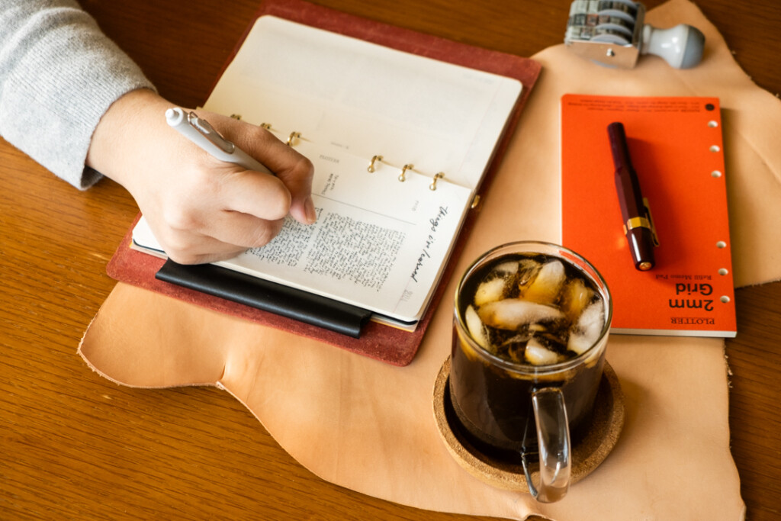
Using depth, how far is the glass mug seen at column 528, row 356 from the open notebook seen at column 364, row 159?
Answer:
~222 millimetres.
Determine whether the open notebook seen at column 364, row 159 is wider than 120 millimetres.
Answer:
Yes.
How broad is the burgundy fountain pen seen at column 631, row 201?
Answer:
~14 millimetres.
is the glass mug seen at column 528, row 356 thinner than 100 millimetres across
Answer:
Yes.
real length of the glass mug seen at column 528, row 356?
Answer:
~125 millimetres.
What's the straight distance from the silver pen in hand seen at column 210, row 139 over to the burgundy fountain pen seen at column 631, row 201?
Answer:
~257 millimetres.
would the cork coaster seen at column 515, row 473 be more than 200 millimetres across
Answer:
No.
